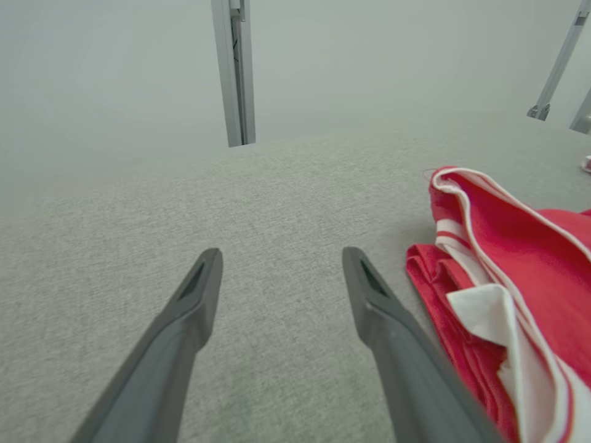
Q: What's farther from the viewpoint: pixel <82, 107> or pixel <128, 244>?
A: pixel <82, 107>
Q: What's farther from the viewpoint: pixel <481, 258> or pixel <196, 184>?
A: pixel <196, 184>
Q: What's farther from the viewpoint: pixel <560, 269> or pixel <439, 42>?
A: pixel <439, 42>
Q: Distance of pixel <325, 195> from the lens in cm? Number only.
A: 24.4
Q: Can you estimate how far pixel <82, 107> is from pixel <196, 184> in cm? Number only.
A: 37.7
